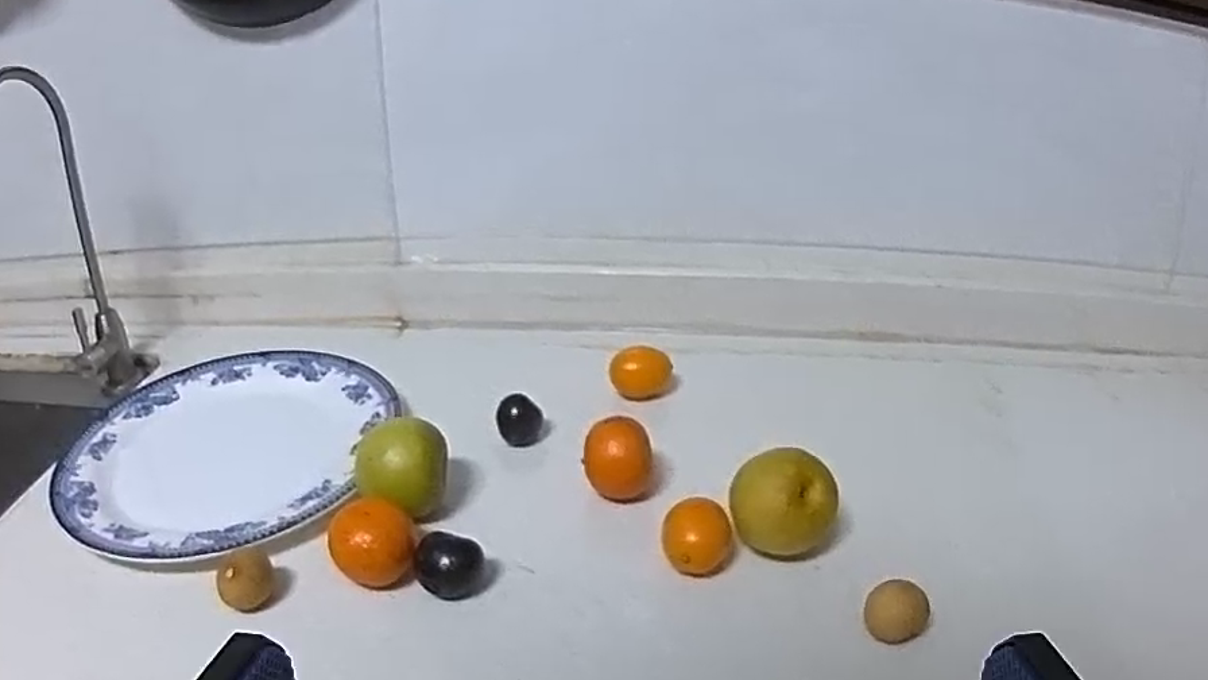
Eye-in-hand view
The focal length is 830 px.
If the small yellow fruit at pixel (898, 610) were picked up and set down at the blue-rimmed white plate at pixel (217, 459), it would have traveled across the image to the left.
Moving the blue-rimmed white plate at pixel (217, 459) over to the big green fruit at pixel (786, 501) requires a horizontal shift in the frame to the right.
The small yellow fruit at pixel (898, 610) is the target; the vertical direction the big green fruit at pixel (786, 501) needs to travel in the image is down.
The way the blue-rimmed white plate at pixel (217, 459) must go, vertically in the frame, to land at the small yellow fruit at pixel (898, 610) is down.
